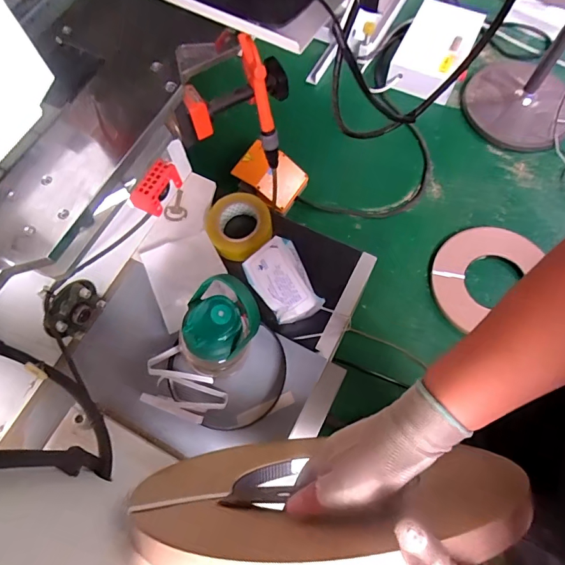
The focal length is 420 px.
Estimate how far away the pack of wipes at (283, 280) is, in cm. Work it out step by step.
Opposite edges: (266, 242), (308, 317)
Actual span ≈ 15.6 cm
Span in the image = √((308 - 266)² + (317 - 242)²) = 86 px
Depth = focal length × actual span / span in the image = 420 × 15.6 / 86 = 76.2 cm
